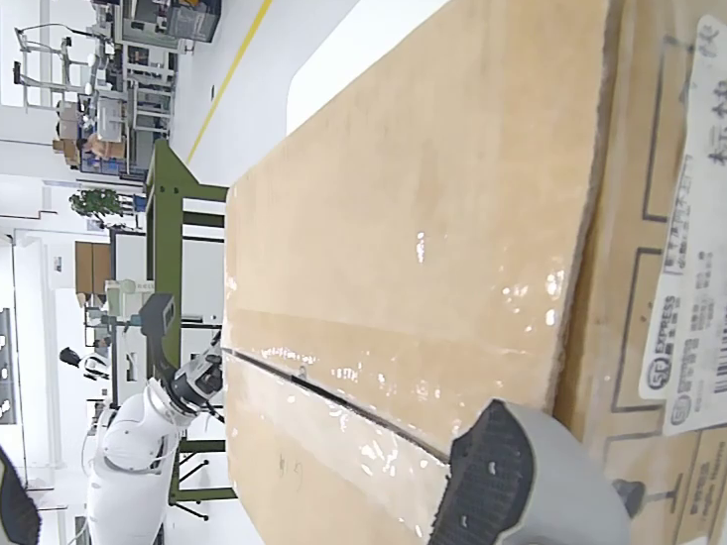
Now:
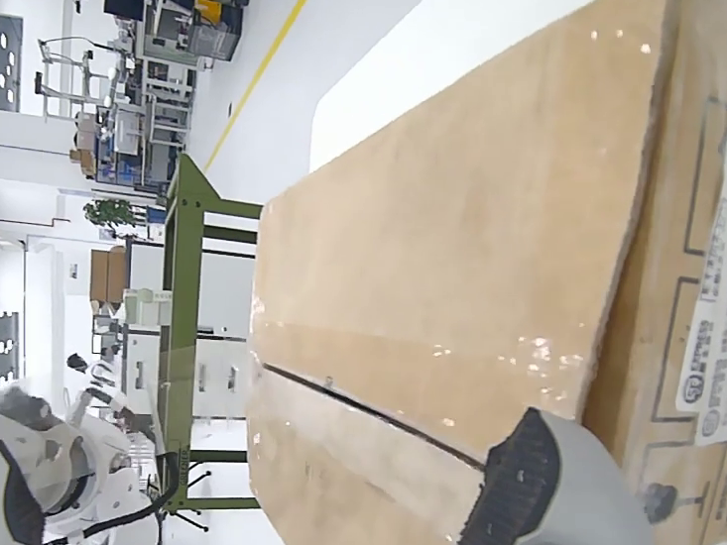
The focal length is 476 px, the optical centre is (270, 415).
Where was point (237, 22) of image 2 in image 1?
[216, 1]
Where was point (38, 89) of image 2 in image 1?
[17, 79]
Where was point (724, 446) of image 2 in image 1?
[697, 434]
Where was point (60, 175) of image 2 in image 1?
[45, 167]
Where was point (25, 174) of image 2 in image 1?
[8, 167]
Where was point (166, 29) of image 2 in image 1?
[144, 12]
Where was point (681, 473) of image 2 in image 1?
[649, 466]
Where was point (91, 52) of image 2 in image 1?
[70, 38]
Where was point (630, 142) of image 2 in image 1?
[577, 95]
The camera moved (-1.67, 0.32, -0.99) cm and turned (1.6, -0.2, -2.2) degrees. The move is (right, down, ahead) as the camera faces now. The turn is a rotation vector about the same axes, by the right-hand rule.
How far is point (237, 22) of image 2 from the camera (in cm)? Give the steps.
Same point in image 1: (216, 1)
Lens distortion: too large to triangulate
Estimated depth ≈ 338.5 cm
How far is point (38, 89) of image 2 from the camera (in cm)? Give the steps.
Same point in image 1: (17, 79)
Lens distortion: too large to triangulate
Estimated depth ≈ 523.1 cm
